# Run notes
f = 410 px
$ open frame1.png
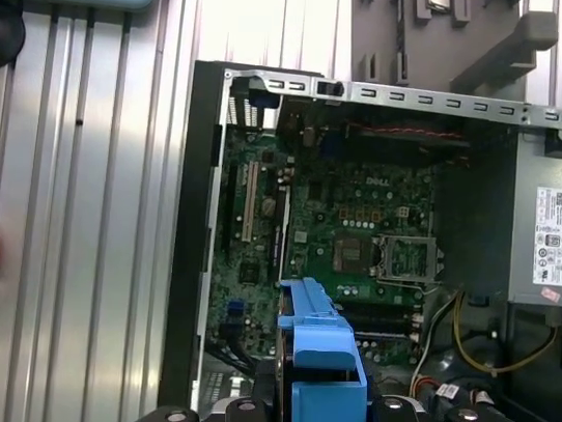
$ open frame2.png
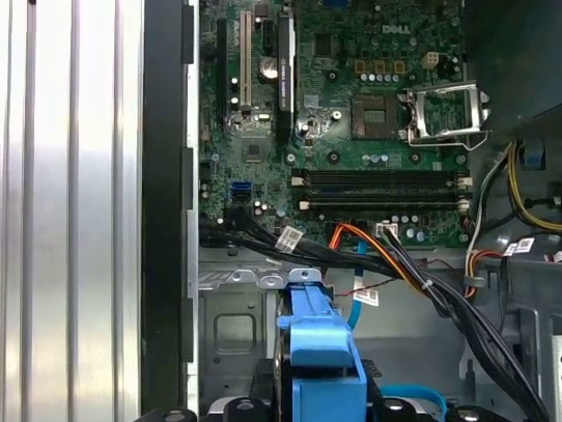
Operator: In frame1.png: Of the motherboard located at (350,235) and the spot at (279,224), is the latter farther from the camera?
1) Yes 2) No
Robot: 2) No
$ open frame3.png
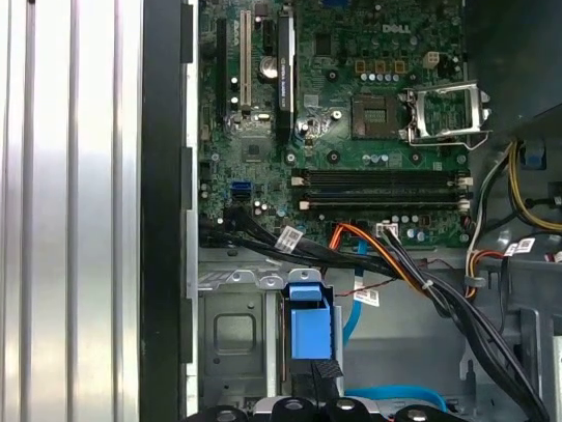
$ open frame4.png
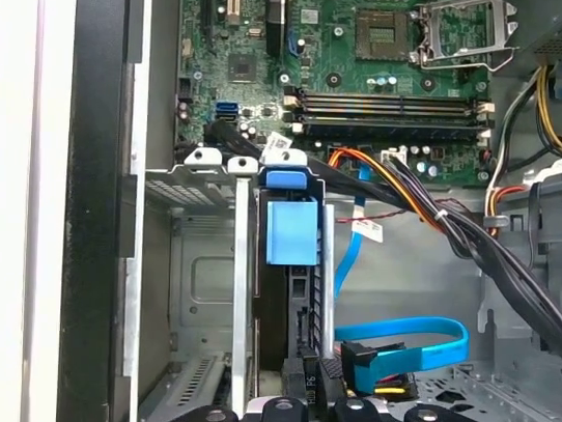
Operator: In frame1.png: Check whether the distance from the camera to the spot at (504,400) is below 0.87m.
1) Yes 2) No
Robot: 1) Yes
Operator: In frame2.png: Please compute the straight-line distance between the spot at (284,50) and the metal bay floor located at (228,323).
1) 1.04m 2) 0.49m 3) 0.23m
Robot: 3) 0.23m
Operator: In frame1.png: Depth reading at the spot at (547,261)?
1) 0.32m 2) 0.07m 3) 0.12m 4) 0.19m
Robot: 1) 0.32m
